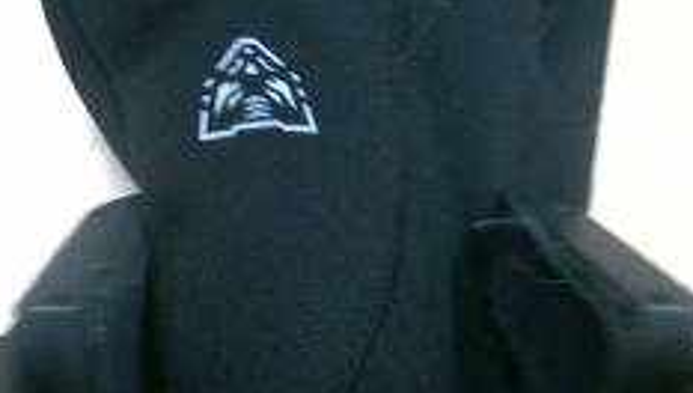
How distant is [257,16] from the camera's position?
0.330 feet

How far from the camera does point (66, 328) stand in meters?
0.069

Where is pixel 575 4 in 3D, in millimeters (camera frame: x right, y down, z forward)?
(40, -34, 123)

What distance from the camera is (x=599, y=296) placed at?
0.079 m

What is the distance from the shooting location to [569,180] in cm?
11.0

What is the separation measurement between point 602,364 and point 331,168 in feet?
0.144

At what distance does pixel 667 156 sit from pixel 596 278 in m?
0.066

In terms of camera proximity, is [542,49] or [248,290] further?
[542,49]

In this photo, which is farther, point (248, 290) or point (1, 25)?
point (1, 25)

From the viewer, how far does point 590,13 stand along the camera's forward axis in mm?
123

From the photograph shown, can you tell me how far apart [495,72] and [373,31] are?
0.021m

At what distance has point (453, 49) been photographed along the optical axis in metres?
0.106

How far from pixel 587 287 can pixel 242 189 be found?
0.154 ft

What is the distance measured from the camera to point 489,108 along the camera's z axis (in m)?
0.105

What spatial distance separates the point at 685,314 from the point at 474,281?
30mm

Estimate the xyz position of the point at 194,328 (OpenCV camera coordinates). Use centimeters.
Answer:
(-2.1, 1.8, 8.5)

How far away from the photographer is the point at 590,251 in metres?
0.086

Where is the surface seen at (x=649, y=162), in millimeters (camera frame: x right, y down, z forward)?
(59, -6, 134)

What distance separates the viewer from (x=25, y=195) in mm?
107
